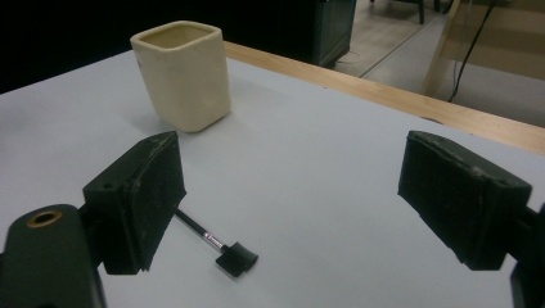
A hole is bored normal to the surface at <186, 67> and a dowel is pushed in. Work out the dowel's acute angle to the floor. approximately 0°
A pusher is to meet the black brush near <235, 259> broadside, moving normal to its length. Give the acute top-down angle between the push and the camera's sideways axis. approximately 55°
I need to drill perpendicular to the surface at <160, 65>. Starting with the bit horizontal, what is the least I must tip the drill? approximately 0°
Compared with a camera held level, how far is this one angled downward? approximately 41°
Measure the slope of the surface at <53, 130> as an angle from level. approximately 0°
